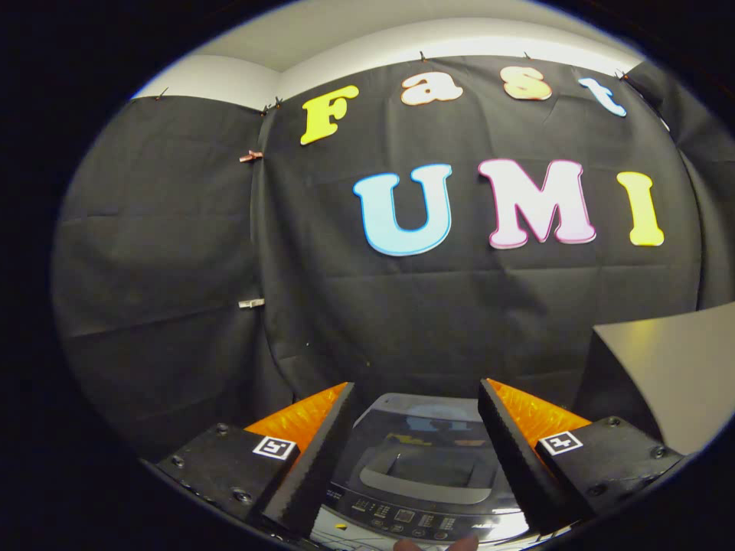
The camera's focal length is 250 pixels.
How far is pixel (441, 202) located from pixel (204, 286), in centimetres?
Estimated: 95.1 cm.

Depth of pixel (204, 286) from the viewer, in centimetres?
It's 85.7 cm away.

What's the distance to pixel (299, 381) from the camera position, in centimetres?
Its depth is about 104.6 cm.

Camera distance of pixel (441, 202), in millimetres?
Looks like 746 mm.

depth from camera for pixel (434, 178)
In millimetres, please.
The camera is 748 mm from pixel (434, 178).

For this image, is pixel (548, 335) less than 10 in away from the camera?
no

